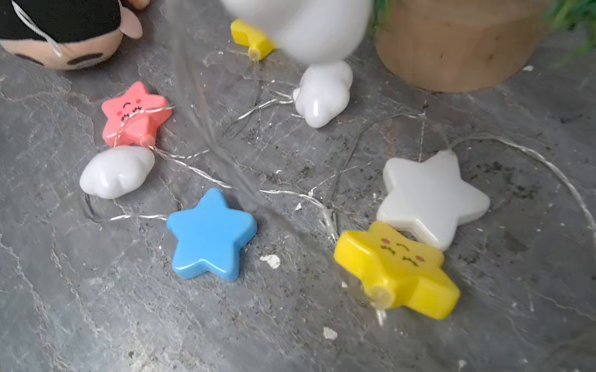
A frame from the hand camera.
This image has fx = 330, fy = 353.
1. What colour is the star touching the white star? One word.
Yellow
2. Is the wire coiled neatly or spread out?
Loosely spread out
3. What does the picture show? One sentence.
A string of colourful star and cloud shapes on a thin wire lies on a grey, marbled surface, with part of a doll-like toy and a brownish round container at the top.
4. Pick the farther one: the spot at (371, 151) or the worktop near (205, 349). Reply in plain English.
Of the spot at (371, 151) and the worktop near (205, 349), the more distant from the viewpoint is the spot at (371, 151).
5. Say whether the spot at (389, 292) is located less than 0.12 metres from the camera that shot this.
No
